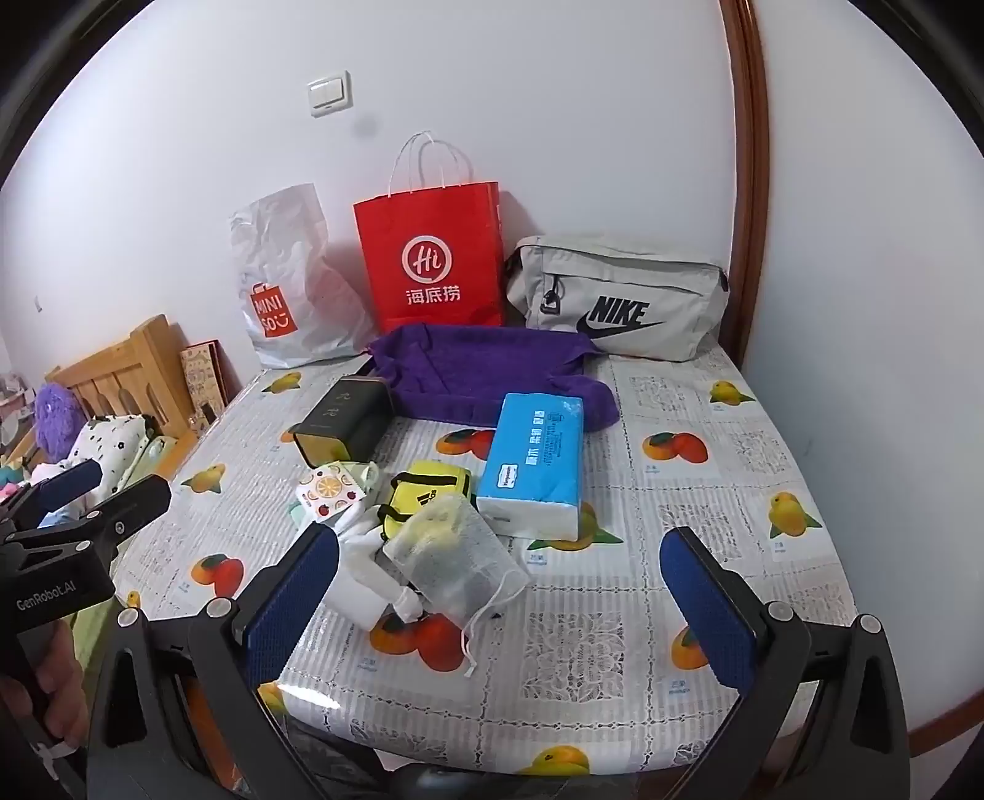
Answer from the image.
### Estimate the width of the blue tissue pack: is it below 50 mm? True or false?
False.

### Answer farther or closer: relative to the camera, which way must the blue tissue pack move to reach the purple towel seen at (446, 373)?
Farther.

